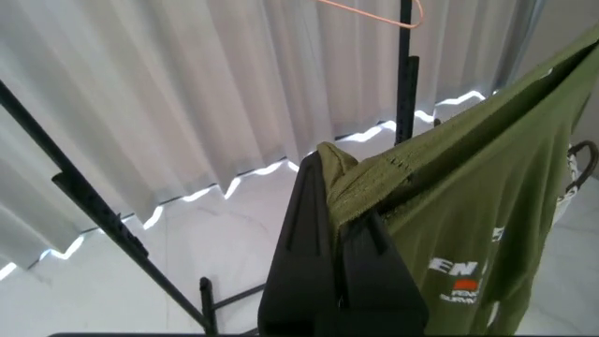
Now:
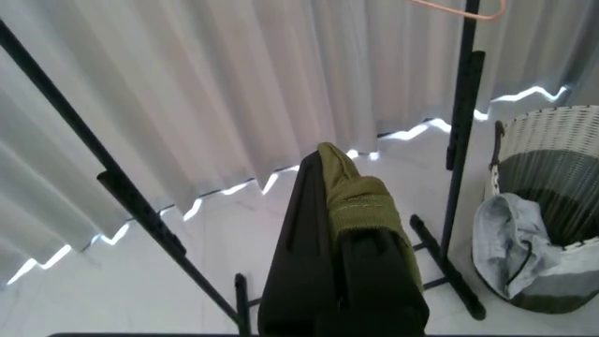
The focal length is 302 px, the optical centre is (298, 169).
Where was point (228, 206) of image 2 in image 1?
[191, 212]
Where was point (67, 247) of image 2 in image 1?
[12, 265]
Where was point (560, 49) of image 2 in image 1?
[489, 58]
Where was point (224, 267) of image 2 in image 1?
[188, 271]
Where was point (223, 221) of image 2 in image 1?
[185, 227]
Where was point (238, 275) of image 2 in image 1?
[203, 279]
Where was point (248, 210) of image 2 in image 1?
[211, 214]
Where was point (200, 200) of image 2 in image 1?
[161, 208]
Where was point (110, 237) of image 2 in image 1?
[63, 251]
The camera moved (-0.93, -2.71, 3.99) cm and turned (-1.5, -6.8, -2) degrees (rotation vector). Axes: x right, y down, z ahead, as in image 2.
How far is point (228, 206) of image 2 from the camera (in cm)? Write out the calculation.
Match in image 1: (191, 212)
Lens distortion: small
With the camera's turn undone = (191, 212) rotated by (1.5, 6.8, 2) degrees = (229, 200)
Shift in y = 200 - 206 = -6 px, too small to triangulate
Depth ≈ 147.6 cm
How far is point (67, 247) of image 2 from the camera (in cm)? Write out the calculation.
Match in image 1: (12, 265)
Lens distortion: too large to triangulate
Depth ≈ 147.4 cm
